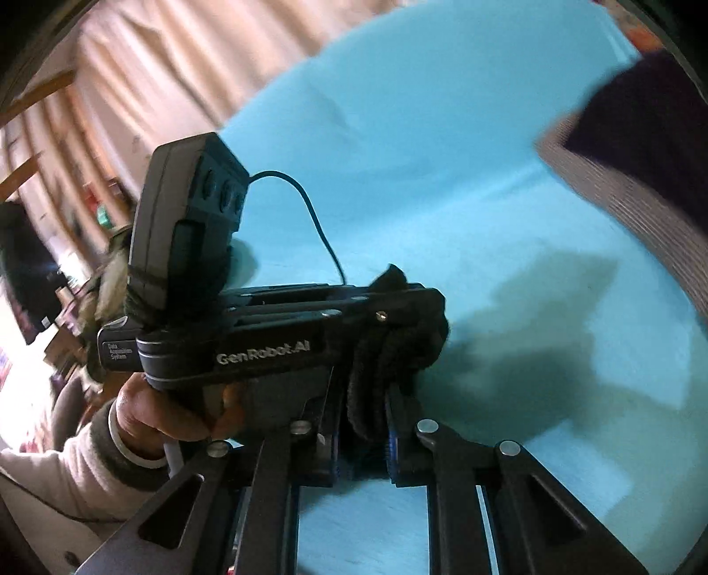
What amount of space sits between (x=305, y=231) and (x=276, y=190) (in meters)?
0.139

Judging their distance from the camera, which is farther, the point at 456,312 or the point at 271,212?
the point at 271,212

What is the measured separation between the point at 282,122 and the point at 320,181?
0.186 meters

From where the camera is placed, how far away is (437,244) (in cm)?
40.4

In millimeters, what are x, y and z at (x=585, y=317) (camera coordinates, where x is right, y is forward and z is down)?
(204, 182, 16)

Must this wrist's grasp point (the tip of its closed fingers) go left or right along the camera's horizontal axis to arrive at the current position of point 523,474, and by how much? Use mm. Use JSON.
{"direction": "right", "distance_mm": 42}

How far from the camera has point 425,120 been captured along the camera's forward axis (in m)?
0.414

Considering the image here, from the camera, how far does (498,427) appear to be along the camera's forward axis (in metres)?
0.166

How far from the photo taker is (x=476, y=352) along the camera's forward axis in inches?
8.94

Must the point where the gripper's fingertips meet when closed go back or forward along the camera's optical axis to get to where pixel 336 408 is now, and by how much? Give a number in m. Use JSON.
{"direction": "back", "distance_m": 0.041}

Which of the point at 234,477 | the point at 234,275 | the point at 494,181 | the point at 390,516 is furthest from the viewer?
the point at 234,275

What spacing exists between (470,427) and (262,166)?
723mm

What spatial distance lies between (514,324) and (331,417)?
211 millimetres

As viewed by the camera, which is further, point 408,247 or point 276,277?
point 276,277

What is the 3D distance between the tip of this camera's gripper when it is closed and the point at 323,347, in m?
0.043

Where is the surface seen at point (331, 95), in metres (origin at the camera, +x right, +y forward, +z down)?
(-0.058, 0.458, -0.433)

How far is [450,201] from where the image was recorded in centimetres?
49.6

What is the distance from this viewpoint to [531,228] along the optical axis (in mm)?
312

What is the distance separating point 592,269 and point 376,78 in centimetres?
48.4

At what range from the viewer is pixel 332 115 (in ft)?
1.594

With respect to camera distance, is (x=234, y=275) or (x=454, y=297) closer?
(x=454, y=297)

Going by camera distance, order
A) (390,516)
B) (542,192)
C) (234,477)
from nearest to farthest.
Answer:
(234,477), (390,516), (542,192)

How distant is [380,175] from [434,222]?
0.521ft

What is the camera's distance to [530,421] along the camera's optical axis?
15.5 cm

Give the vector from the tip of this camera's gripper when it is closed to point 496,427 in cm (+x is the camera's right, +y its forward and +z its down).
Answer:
(10.1, 3.8, 5.8)

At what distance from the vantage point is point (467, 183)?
0.463 meters

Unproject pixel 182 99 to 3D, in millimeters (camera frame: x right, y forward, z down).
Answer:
(-834, 816, -946)
